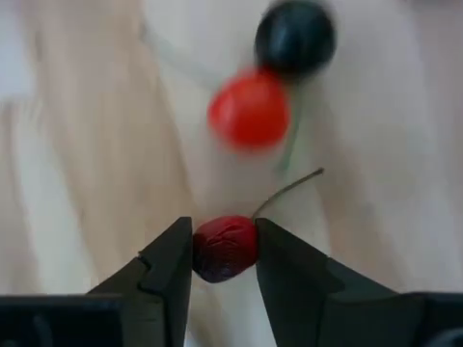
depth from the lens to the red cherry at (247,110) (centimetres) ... 9.4
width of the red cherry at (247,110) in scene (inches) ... 1.0
